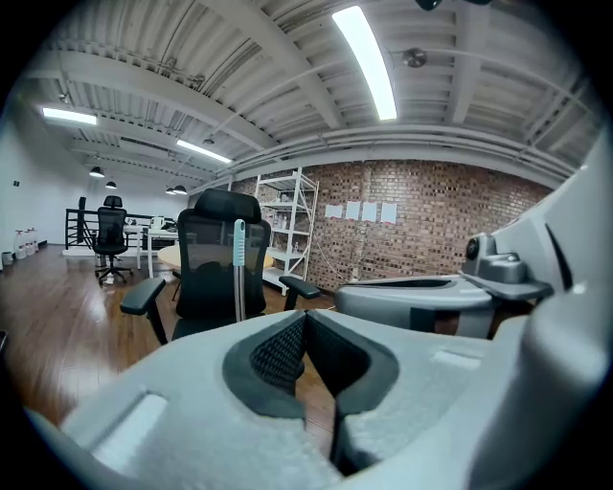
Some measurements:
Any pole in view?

yes

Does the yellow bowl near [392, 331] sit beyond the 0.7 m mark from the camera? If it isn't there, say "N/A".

N/A

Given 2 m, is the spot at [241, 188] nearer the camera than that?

no

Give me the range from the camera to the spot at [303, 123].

2.26 m

